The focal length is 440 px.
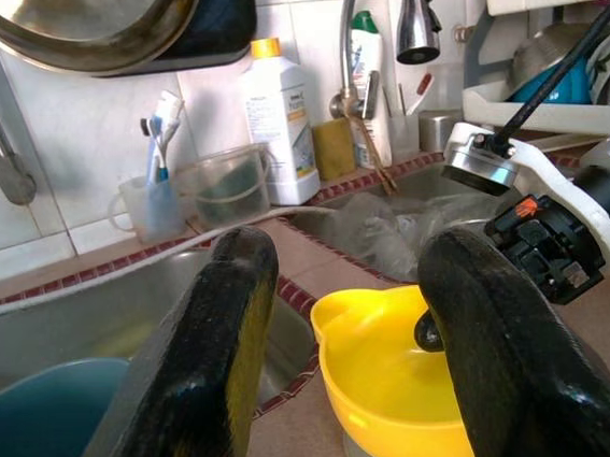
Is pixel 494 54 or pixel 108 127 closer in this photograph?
pixel 108 127

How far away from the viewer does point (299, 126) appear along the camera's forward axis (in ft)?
1.957

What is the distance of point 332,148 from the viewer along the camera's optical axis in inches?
27.58

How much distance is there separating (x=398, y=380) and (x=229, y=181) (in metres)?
0.360

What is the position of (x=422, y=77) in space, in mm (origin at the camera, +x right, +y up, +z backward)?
(216, 278, -783)

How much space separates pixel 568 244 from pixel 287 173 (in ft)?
1.368

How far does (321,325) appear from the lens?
0.256 metres

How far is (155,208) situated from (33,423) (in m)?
0.385

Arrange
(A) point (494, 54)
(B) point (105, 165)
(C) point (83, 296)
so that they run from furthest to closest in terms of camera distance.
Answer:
(A) point (494, 54), (B) point (105, 165), (C) point (83, 296)

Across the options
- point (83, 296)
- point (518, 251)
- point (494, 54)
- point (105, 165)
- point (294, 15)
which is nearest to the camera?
point (518, 251)

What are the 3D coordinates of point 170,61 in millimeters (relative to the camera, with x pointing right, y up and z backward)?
(-174, 217, -558)

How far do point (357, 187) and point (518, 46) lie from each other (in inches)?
16.10

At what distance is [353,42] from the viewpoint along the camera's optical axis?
0.671 metres

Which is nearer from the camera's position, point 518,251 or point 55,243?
point 518,251

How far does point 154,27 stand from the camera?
49.7 centimetres

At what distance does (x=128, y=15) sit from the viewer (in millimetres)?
469

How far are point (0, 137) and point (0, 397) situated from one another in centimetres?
40.1

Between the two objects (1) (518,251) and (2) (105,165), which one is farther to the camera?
(2) (105,165)

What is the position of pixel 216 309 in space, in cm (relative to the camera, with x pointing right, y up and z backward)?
(-1.3, -1.2, -6.6)

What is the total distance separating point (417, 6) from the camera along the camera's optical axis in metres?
0.488

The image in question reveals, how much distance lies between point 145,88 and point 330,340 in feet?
1.525

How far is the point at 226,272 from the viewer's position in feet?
0.244

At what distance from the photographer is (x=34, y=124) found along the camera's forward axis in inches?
20.44
